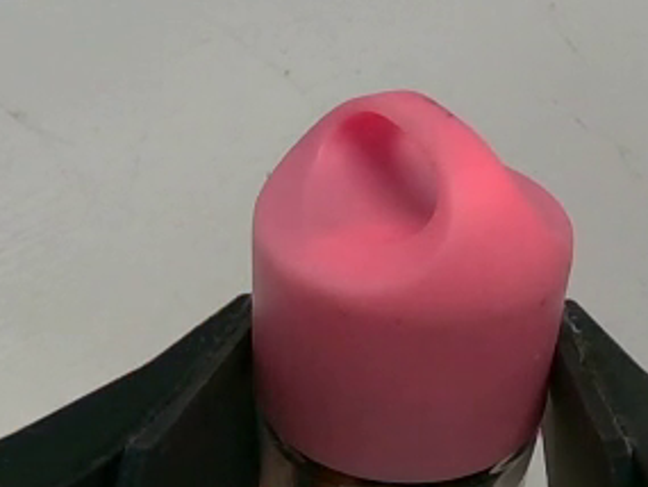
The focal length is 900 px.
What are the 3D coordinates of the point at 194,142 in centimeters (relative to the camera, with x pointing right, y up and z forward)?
(-6.1, 4.9, 44.0)

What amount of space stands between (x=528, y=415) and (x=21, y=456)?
0.064 m

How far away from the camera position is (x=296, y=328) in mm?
112

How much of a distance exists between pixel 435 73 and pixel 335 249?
419mm

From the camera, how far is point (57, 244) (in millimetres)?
394

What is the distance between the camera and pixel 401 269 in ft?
0.341

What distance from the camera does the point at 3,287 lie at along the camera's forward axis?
1.243 ft

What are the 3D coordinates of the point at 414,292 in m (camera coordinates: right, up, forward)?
(0.011, -0.006, 0.103)

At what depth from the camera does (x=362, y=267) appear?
10.6 centimetres

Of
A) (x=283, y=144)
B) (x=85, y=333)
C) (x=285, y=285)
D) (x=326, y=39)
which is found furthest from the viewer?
(x=326, y=39)

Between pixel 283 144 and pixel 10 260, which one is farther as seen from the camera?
pixel 283 144

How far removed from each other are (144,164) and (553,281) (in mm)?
336

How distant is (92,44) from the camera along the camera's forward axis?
1.480 feet

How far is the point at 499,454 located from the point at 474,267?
3.0 cm

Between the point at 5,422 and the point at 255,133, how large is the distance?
179mm

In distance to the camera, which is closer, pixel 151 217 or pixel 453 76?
pixel 151 217

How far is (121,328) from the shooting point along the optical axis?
15.09 inches

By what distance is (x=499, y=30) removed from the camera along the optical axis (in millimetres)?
545

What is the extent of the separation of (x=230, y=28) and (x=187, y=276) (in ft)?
0.497

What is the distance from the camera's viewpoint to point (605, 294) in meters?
0.464

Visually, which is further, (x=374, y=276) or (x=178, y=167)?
(x=178, y=167)

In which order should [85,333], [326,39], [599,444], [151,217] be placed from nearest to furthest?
[599,444]
[85,333]
[151,217]
[326,39]

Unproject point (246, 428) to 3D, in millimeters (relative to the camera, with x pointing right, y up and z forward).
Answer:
(-10, -25, 126)
